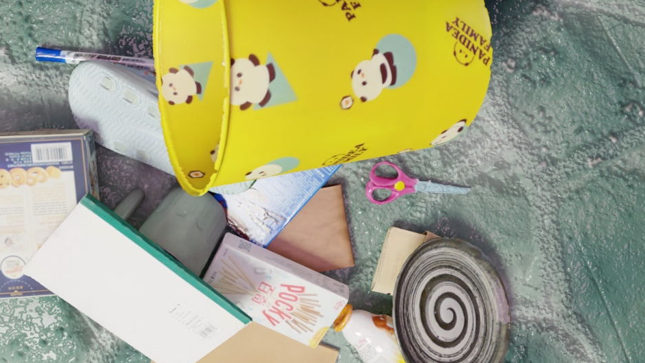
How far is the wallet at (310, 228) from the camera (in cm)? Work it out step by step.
Edges: (323, 187), (322, 272)
Real size across the line of sight ≈ 10.1 cm
Size in pixels = √((323 - 322)² + (272 - 187)²) = 85 px
Focal length ≈ 630 px
Distance from the camera = focal length × real size / size in pixels = 630 × 10.1 / 85 = 74.9 cm
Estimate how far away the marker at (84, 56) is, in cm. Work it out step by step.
Edges: (35, 54), (154, 64)
Real size across the line of sight ≈ 13.9 cm
Size in pixels = √((154 - 35)² + (64 - 54)²) = 119 px
Distance from the camera = focal length × real size / size in pixels = 630 × 13.9 / 119 = 73.6 cm
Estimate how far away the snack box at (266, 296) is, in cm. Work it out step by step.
Edges: (210, 262), (336, 319)
Real size across the line of sight ≈ 15.8 cm
Size in pixels = √((336 - 210)² + (319 - 262)²) = 138 px
Distance from the camera = focal length × real size / size in pixels = 630 × 15.8 / 138 = 72.1 cm
